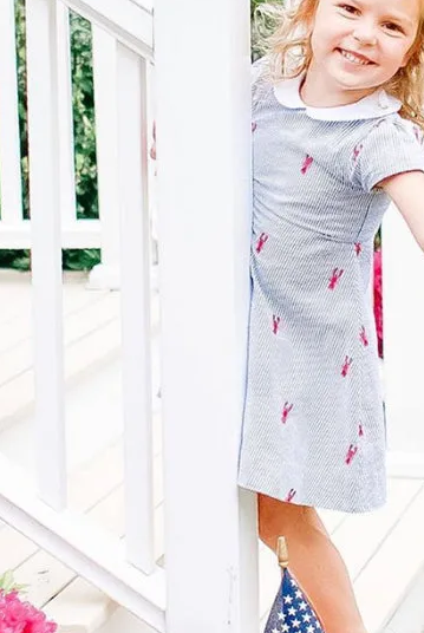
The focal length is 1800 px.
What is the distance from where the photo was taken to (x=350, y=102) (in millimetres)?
2730

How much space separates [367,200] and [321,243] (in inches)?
3.9

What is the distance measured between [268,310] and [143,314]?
7.6 inches

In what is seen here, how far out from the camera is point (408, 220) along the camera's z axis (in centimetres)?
261

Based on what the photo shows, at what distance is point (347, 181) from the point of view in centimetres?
266

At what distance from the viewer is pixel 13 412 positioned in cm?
375

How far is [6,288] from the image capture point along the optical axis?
5.31 m

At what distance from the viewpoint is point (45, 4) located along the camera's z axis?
2.71 m

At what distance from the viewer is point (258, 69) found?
2905 mm

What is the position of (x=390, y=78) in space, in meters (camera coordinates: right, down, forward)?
(0.27, -0.37, 2.76)

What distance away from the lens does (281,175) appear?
8.83ft

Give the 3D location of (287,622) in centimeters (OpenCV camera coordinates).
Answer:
(10, 42, 246)

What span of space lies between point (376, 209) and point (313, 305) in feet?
0.58

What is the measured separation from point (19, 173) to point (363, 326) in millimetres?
2349

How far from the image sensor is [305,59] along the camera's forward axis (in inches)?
110

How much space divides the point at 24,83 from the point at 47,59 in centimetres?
368

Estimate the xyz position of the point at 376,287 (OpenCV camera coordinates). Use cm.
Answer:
(46, -8, 507)

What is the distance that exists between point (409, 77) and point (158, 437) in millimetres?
1388
